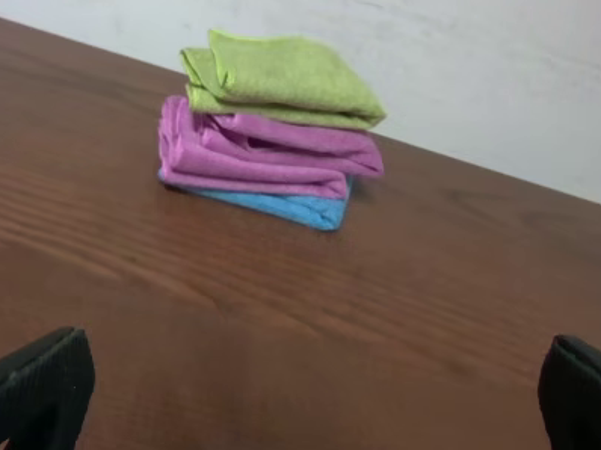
### For this frame, decide whether the end effector is aligned with the cloth seen at (277, 77) to within 0.8 inches.
Nope

### How far must the jaws travel forward to reach the level of the cloth seen at (277, 77) in inches?
12.3 inches

